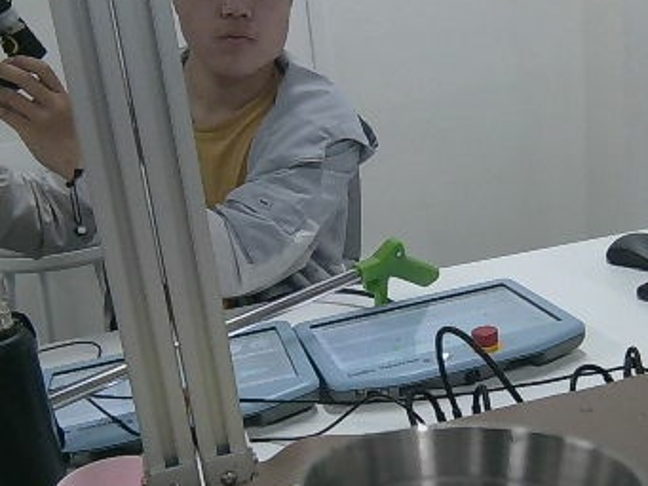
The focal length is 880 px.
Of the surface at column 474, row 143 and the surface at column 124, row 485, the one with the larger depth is the surface at column 474, row 143.
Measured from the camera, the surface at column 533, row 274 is 4 ft away.
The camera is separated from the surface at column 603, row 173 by 9 ft.
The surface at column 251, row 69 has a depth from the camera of 4 ft.
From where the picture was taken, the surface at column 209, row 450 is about 2 ft away.
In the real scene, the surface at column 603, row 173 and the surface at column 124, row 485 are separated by 8 ft, point to point.
